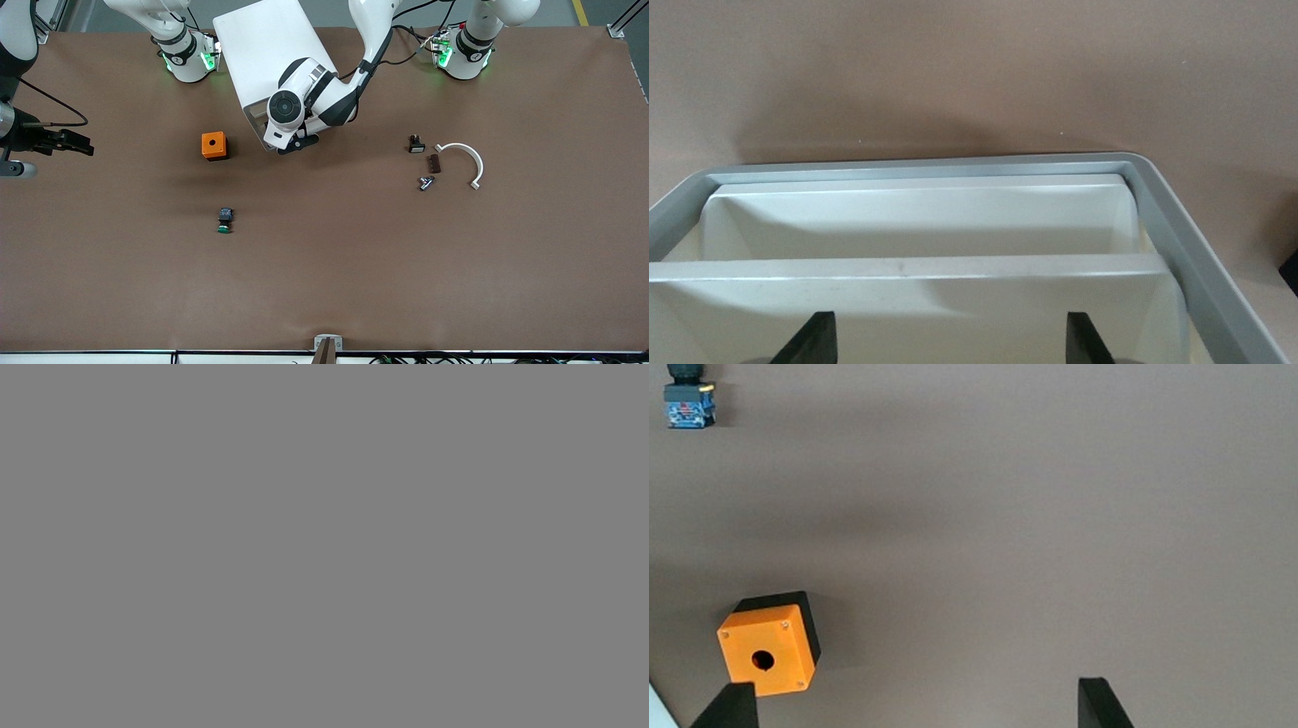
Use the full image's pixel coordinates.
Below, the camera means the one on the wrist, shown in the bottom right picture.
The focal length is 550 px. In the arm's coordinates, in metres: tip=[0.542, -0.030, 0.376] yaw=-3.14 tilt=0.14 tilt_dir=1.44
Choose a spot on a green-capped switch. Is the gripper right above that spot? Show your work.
Green-capped switch: at (685, 382)
Where the gripper would land: (945, 454)
Offset right in the image ~ -0.233 m
Offset up in the image ~ 0.073 m
Image right, in the arm's axes = (cos(yaw), sin(yaw)) = (cos(-3.14), sin(-3.14)) = (-1.000, -0.002)
Image up, in the arm's axes = (-sin(yaw), cos(yaw)) = (0.002, -1.000)
Move = offset right * image right + offset up * image up = -0.233 * (-1.000, -0.002) + 0.073 * (0.002, -1.000) = (0.233, -0.073) m
New position = tip + move = (0.542, -0.030) + (0.233, -0.073) = (0.775, -0.103) m
Length of the move = sqrt(0.233**2 + (-0.073)**2) = 0.244 m
Lined up (within 0.02 m)? 0.244 >= 0.02, so no
